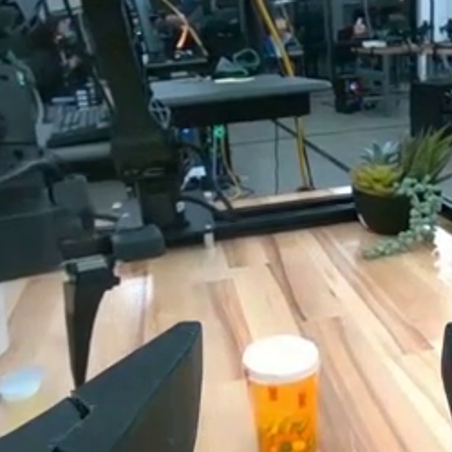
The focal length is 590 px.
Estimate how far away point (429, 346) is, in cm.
47.3
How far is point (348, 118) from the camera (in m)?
4.857
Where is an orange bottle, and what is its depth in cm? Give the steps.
Pixel: (282, 402)
Opposite edges: (250, 399), (319, 399)
Span in pixels = 319 - 250 = 69 px
True span ≈ 4.1 cm
Depth = focal length · true span / span in pixels = 590 · 4.1 / 69 = 35.1 cm
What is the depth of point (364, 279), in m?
0.605
